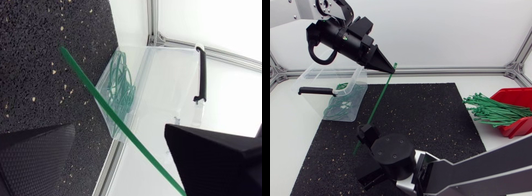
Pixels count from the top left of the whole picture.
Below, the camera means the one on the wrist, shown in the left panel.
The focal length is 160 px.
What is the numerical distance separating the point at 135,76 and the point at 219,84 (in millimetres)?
561

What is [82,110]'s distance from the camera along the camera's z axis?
25.7 centimetres

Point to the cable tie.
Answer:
(100,96)

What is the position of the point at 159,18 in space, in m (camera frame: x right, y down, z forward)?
(0.133, -0.357, 0.680)

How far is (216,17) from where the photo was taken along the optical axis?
565 mm

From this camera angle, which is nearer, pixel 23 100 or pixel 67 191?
pixel 23 100

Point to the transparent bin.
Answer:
(168, 71)

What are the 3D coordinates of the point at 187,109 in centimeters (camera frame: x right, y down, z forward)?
(8.3, 1.7, 23.1)

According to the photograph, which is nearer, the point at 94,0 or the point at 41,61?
the point at 41,61

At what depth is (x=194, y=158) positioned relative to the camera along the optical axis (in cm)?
7.0

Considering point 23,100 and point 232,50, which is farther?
point 232,50

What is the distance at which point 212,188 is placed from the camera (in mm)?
55

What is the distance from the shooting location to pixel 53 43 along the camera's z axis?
0.499 ft

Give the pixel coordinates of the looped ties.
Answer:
[123, 82]

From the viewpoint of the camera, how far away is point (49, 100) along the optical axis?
17.0 cm

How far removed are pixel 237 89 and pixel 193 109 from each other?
60.6 cm

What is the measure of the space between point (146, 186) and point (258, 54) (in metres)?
0.805

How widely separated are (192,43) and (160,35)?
0.165m

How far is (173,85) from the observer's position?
261 mm

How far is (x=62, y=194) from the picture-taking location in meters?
0.239
